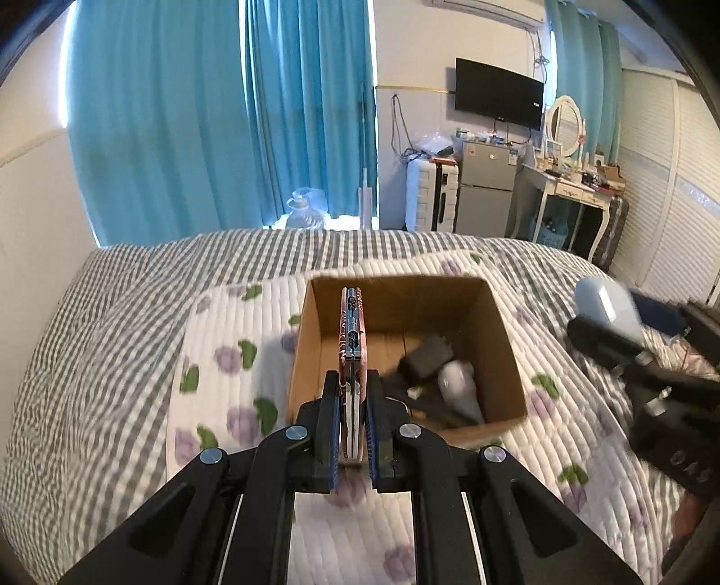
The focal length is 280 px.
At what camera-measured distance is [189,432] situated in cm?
23.8

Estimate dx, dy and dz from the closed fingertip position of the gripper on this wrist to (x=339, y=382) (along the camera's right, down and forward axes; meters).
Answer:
(-0.003, -0.009, -0.036)

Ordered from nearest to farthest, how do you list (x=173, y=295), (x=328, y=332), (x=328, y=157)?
(x=328, y=332)
(x=173, y=295)
(x=328, y=157)

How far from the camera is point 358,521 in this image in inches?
8.82

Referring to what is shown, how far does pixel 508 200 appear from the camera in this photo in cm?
153.6

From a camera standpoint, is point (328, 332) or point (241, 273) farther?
point (241, 273)

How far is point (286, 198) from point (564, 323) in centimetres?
213.1

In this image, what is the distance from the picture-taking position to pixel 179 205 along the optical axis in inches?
41.58

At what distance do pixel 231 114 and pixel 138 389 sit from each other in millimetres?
1789

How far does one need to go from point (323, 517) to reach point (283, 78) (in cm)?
229.7

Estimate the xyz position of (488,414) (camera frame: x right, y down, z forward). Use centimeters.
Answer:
(15.9, 12.1, 27.3)

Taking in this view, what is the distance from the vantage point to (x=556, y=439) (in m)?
0.24

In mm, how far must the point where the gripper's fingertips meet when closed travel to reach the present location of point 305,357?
158

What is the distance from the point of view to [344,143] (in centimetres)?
180.4

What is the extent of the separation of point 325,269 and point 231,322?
7.23 inches

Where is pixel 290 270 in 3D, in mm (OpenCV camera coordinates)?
(-104, -68, 483)

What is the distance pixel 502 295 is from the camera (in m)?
0.42

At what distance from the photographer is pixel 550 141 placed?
1.36 m

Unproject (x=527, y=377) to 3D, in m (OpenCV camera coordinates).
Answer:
(0.238, 0.093, 0.308)

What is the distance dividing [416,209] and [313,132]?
975 mm

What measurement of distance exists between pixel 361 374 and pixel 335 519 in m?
0.24

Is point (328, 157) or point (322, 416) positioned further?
point (328, 157)

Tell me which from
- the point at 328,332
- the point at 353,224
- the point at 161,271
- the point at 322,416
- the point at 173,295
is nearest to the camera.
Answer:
the point at 322,416

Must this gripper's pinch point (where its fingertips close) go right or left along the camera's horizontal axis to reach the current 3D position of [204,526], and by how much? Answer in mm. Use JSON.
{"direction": "left", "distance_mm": 32}

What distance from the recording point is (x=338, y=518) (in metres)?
0.23

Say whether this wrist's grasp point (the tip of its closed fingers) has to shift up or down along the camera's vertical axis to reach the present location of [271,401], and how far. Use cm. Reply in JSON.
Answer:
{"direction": "down", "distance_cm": 7.6}

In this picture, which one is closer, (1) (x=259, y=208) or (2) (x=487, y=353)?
(2) (x=487, y=353)
